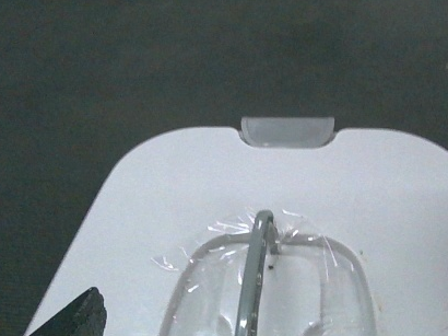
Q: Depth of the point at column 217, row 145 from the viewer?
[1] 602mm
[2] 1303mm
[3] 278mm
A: 3
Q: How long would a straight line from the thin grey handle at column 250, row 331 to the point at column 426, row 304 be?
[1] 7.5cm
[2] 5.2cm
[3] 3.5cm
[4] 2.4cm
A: 1
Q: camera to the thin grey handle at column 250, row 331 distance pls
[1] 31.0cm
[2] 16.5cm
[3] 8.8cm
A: 2
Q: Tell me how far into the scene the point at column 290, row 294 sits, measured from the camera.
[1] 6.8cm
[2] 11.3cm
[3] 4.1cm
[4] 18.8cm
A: 4
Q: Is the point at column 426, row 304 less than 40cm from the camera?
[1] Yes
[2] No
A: 1
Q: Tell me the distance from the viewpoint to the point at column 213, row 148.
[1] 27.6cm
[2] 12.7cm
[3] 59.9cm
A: 1
